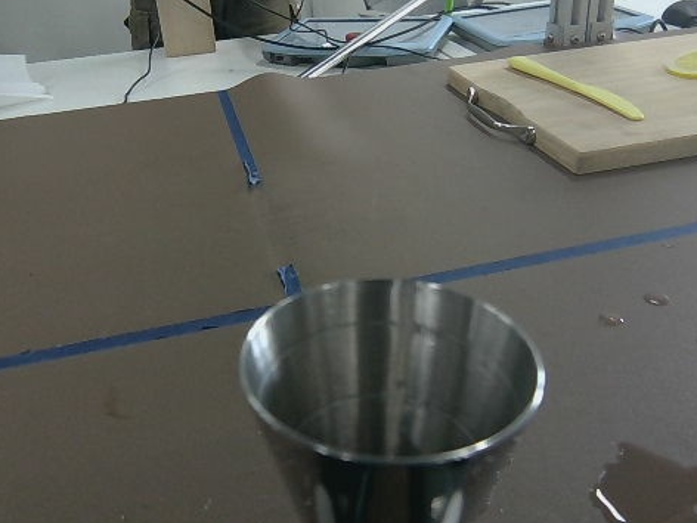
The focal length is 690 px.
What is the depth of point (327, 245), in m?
0.410
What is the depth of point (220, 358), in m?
0.324
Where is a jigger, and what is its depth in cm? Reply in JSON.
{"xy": [392, 390], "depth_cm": 21.4}
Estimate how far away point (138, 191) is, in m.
0.500
